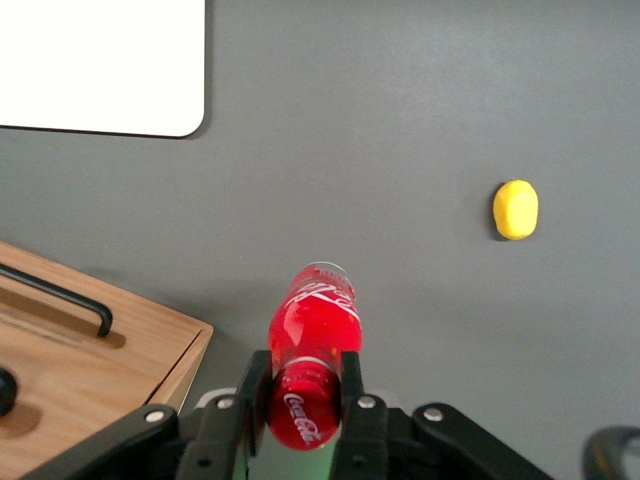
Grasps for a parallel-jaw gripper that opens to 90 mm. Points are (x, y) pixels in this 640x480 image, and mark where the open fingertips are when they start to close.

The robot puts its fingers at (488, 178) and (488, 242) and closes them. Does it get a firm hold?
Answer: No

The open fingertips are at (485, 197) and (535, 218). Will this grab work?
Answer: Yes

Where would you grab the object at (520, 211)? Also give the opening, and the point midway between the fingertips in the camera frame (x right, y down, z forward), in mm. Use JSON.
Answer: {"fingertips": [[479, 209], [541, 209]], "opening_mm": 90, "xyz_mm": [259, -43, 535]}

